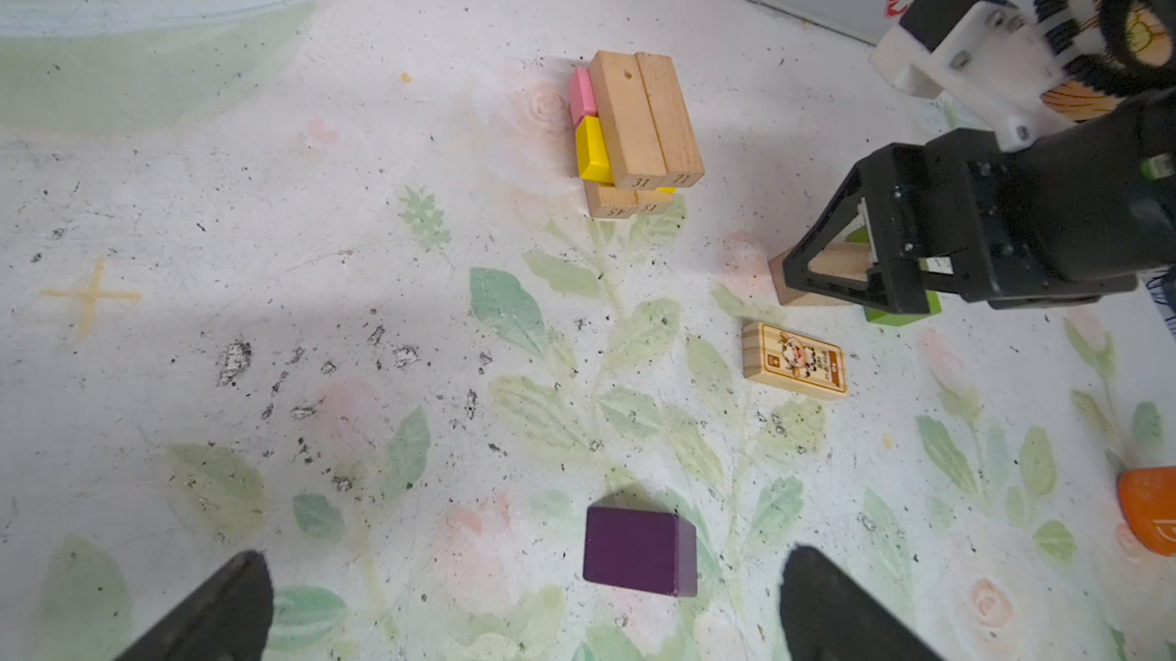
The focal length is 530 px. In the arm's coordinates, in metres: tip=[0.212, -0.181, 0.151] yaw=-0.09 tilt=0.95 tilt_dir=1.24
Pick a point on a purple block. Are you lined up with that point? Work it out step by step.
Purple block: at (639, 545)
Going straight down, the gripper lands at: (415, 567)
Gap right in the picture ≈ 0.092 m
Gap up in the picture ≈ 0.006 m
Picture right, in the arm's axes = (cos(yaw), sin(yaw)) = (cos(-0.09), sin(-0.09)) = (0.996, -0.090)
Picture up, in the arm's axes = (-sin(yaw), cos(yaw)) = (0.090, 0.996)
Move = gap right × picture right + gap up × picture up = 0.092 × (0.996, -0.090) + 0.006 × (0.090, 0.996) = (0.092, -0.002) m
Goal = tip + move = (0.212, -0.181) + (0.092, -0.002) = (0.304, -0.183) m
Length of the move = √(0.092² + (-0.002)²) = 0.092 m
Lined up (within 0.02 m)? 0.092 ≥ 0.02, so no
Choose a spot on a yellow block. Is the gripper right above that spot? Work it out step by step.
Yellow block: at (587, 136)
Going straight down, the gripper lands at: (415, 567)
Gap right in the picture ≈ 0.071 m
Gap up in the picture ≈ 0.196 m
Picture right, in the arm's axes = (cos(yaw), sin(yaw)) = (cos(-0.09), sin(-0.09)) = (0.996, -0.090)
Picture up, in the arm's axes = (-sin(yaw), cos(yaw)) = (0.090, 0.996)
Move = gap right × picture right + gap up × picture up = 0.071 × (0.996, -0.090) + 0.196 × (0.090, 0.996) = (0.088, 0.189) m
Goal = tip + move = (0.212, -0.181) + (0.088, 0.189) = (0.300, 0.008) m
Length of the move = √(0.088² + 0.189²) = 0.208 m
Lined up (within 0.02 m)? 0.208 ≥ 0.02, so no
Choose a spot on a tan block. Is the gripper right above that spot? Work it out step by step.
Tan block: at (634, 152)
Going straight down, the gripper lands at: (415, 567)
Gap right in the picture ≈ 0.090 m
Gap up in the picture ≈ 0.180 m
Picture right, in the arm's axes = (cos(yaw), sin(yaw)) = (cos(-0.09), sin(-0.09)) = (0.996, -0.090)
Picture up, in the arm's axes = (-sin(yaw), cos(yaw)) = (0.090, 0.996)
Move = gap right × picture right + gap up × picture up = 0.090 × (0.996, -0.090) + 0.180 × (0.090, 0.996) = (0.106, 0.171) m
Goal = tip + move = (0.212, -0.181) + (0.106, 0.171) = (0.318, -0.010) m
Length of the move = √(0.106² + 0.171²) = 0.201 m
Lined up (within 0.02 m)? 0.201 ≥ 0.02, so no
